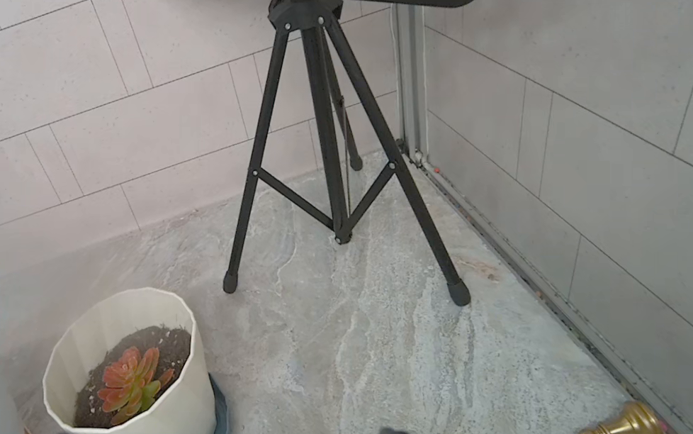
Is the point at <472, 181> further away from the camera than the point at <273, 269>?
yes

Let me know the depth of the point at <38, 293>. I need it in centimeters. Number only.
62.0

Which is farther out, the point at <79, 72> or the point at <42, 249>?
point at <42, 249>

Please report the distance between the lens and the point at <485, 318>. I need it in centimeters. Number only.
53.3

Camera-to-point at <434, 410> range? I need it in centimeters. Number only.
46.8

